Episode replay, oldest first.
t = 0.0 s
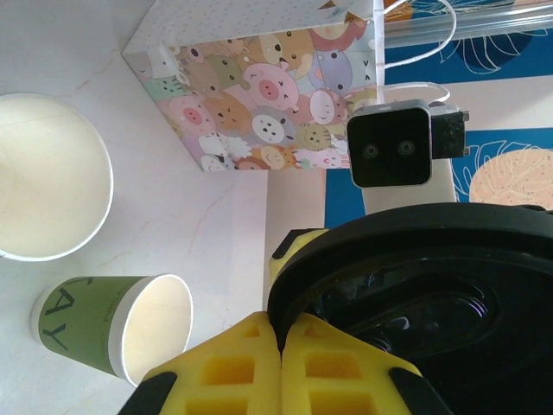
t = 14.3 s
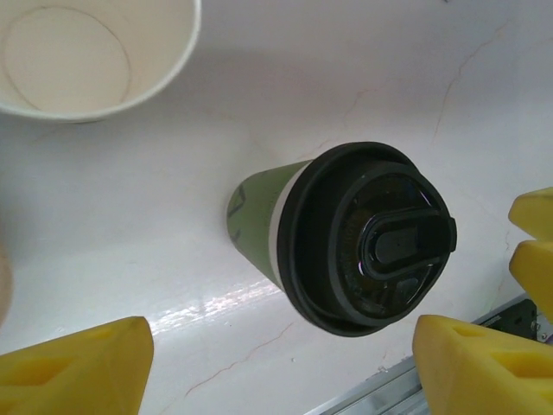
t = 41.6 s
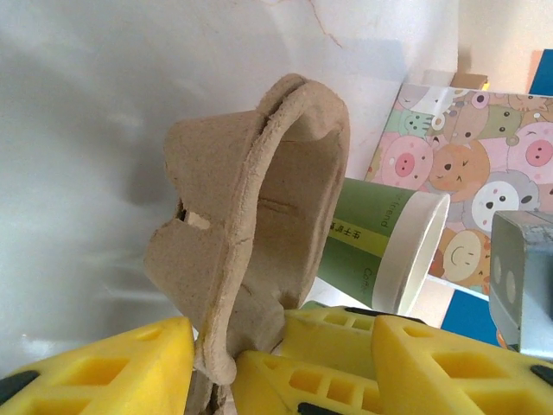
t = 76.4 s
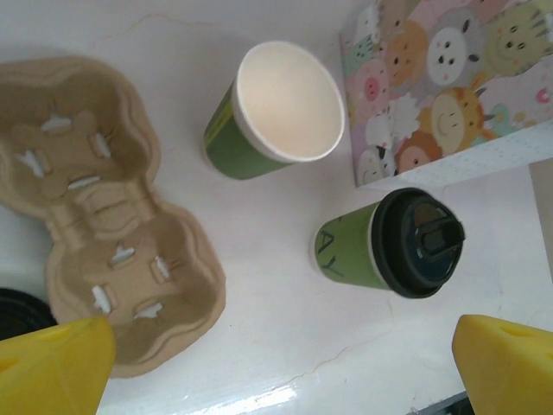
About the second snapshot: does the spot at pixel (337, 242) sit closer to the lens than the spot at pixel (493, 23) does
Yes.
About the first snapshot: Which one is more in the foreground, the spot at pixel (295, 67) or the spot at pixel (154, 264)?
Measured from the camera, the closer of the spot at pixel (295, 67) and the spot at pixel (154, 264) is the spot at pixel (295, 67).
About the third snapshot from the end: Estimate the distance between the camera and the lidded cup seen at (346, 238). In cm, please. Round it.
The camera sees the lidded cup seen at (346, 238) at a depth of 14 centimeters.
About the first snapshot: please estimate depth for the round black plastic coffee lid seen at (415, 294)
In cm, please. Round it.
The distance between the lens and the round black plastic coffee lid seen at (415, 294) is 9 centimeters.
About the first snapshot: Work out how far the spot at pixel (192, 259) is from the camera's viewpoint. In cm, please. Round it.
The camera sees the spot at pixel (192, 259) at a depth of 51 centimeters.
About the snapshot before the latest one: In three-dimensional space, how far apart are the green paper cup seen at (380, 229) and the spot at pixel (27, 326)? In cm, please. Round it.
The green paper cup seen at (380, 229) and the spot at pixel (27, 326) sit about 17 centimeters from each other.
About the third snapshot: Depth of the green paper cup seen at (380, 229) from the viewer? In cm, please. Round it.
The green paper cup seen at (380, 229) lies at roughly 19 centimeters from the camera.
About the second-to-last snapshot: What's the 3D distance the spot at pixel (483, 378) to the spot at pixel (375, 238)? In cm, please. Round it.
In the real scene, the spot at pixel (483, 378) and the spot at pixel (375, 238) are separated by 13 centimeters, point to point.
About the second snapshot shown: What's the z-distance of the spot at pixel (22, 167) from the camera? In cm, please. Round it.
The camera is separated from the spot at pixel (22, 167) by 18 centimeters.
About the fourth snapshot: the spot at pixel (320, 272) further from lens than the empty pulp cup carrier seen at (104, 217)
Yes.
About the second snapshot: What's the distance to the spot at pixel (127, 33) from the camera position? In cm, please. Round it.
The spot at pixel (127, 33) appears at a camera distance of 19 centimeters.
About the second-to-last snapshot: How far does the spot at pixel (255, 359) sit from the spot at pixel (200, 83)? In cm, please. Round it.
The distance from the spot at pixel (200, 83) to the spot at pixel (255, 359) is 13 centimeters.
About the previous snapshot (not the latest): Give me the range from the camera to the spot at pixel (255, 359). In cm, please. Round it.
The depth of the spot at pixel (255, 359) is 12 centimeters.
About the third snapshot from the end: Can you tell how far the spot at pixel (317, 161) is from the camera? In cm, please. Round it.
The depth of the spot at pixel (317, 161) is 14 centimeters.
